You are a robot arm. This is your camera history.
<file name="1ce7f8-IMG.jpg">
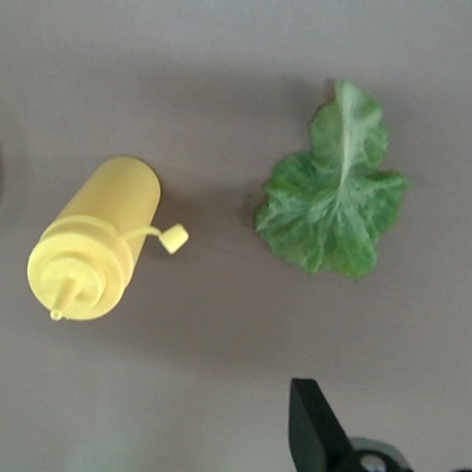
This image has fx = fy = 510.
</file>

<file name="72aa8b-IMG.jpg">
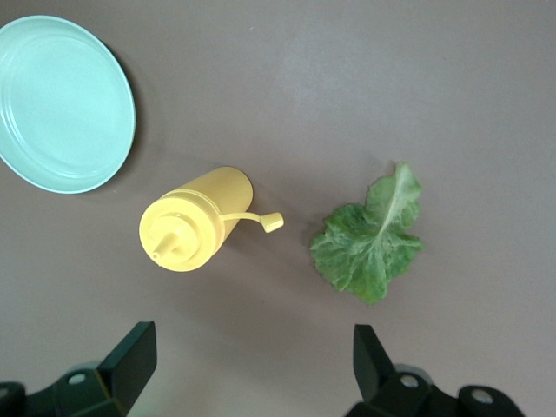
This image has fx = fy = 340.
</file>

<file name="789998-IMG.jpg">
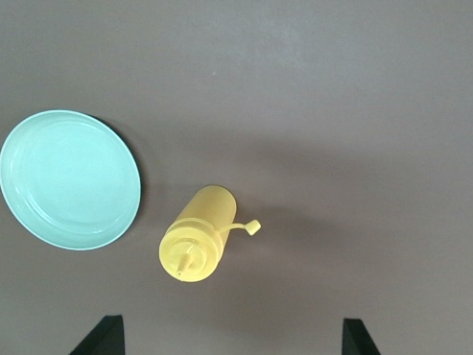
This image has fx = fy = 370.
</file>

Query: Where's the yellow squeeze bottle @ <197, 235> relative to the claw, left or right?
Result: left
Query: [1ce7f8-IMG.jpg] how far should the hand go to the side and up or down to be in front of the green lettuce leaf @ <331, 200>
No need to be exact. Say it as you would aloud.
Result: fourteen centimetres right, four centimetres up
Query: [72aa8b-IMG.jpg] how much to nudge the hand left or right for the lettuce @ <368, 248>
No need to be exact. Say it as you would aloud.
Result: twelve centimetres right
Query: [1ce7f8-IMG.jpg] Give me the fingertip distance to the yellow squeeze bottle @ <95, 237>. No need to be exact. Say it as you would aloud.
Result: fifteen centimetres
